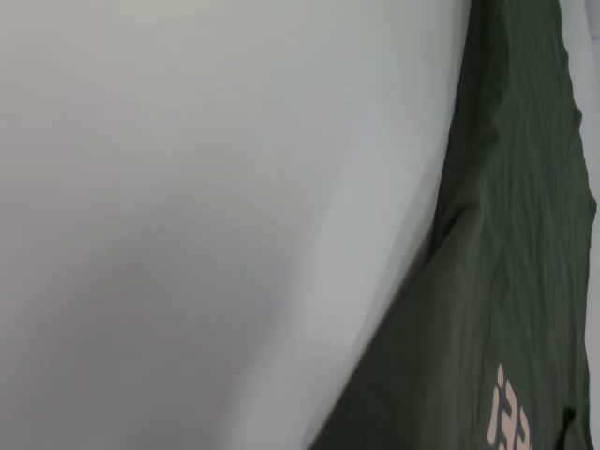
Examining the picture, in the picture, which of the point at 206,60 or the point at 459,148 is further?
the point at 459,148

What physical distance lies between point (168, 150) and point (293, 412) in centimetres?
8.2

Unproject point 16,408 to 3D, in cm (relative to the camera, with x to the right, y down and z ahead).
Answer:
(-4.4, 2.9, 9.3)

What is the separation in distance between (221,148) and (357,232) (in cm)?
7.6

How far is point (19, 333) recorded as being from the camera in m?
0.094

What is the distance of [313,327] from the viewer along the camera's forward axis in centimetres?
17.3

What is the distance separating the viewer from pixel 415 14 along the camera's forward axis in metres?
0.267

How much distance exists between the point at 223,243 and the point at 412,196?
0.430 ft

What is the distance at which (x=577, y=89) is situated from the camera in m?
0.772

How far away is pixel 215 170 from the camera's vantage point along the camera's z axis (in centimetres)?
13.9

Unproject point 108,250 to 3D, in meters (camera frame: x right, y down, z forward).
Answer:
(-0.035, 0.004, 0.110)

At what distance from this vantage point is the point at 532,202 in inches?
17.95

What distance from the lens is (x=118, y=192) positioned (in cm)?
11.3

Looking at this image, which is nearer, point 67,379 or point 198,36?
point 67,379

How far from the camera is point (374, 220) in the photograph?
214 mm

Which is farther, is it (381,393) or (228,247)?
(381,393)

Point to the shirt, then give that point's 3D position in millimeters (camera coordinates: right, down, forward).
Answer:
(506, 281), at (133, 33, 360)

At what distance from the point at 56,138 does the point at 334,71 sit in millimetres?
115
